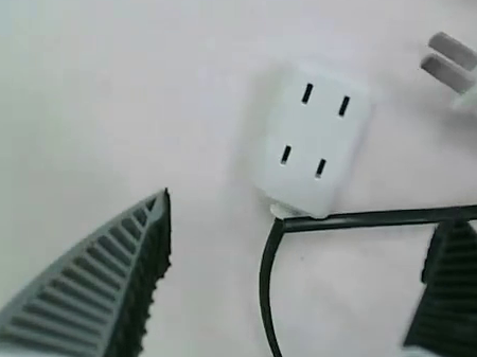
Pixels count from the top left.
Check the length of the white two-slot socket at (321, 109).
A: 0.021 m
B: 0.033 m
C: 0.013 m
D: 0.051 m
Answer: D
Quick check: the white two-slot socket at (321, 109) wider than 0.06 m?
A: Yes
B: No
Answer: B
